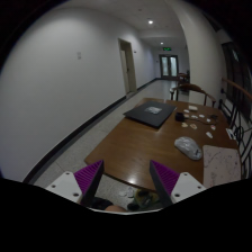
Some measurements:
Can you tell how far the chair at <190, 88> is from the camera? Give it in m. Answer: 1.14
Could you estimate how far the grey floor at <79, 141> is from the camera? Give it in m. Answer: 1.71
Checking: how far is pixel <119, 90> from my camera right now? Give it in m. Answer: 2.92
